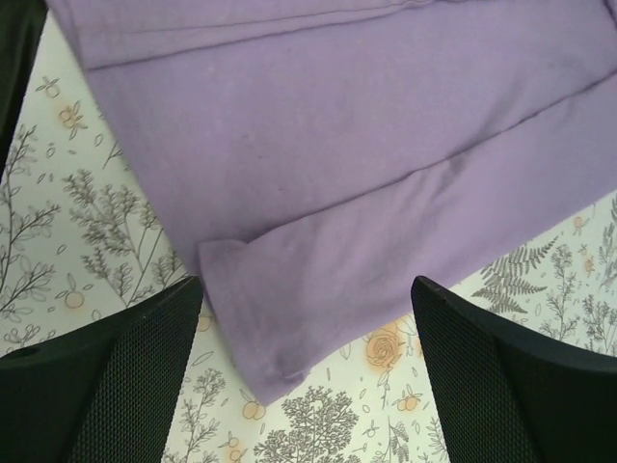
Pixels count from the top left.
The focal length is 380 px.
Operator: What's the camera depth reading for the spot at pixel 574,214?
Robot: 317 millimetres
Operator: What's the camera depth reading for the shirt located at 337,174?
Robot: 245 millimetres
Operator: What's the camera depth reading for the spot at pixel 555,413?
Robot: 62 millimetres
